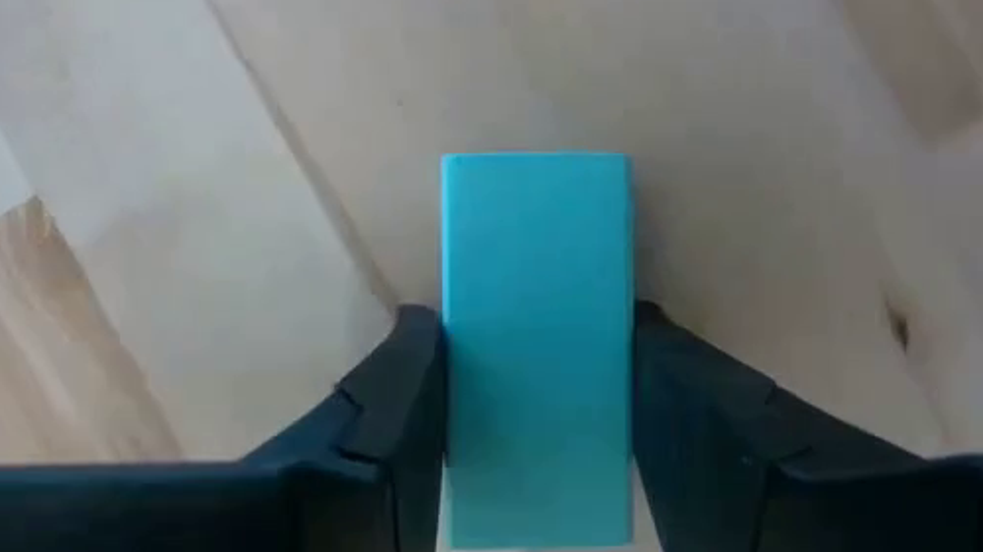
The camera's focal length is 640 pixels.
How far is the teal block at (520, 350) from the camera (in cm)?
9.7
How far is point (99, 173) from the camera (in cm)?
10.9
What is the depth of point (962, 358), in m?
0.11
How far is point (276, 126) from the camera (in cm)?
10.9
